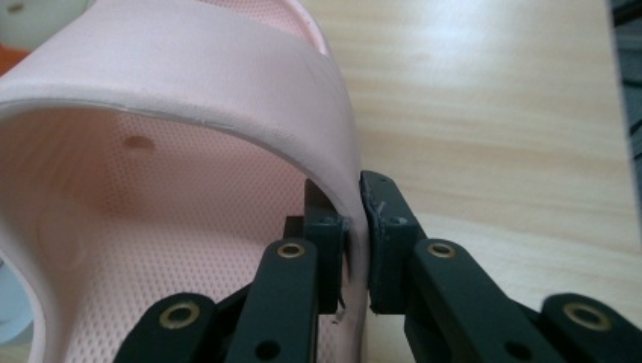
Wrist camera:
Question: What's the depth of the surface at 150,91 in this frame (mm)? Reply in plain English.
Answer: Maybe 65 millimeters.

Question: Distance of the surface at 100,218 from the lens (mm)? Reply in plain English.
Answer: 144 millimeters, roughly.

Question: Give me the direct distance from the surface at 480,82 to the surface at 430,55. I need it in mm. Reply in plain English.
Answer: Roughly 37 millimeters in a straight line.

